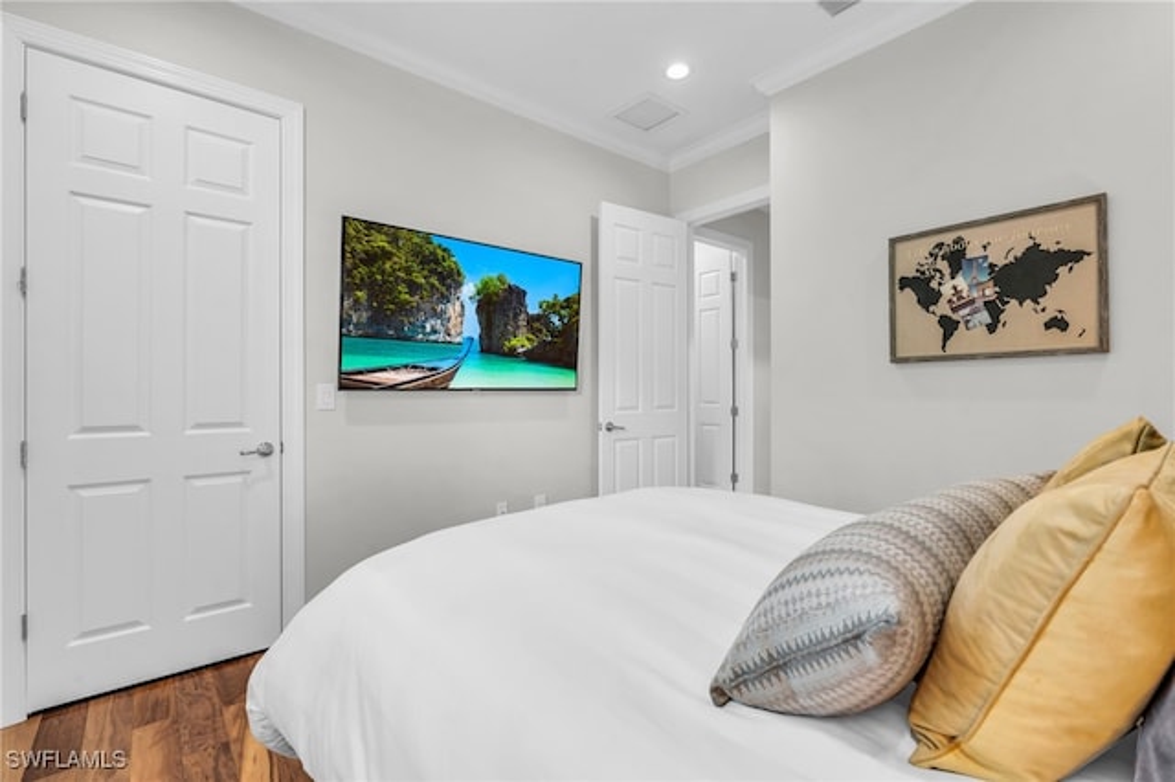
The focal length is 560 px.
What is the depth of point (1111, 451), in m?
1.108
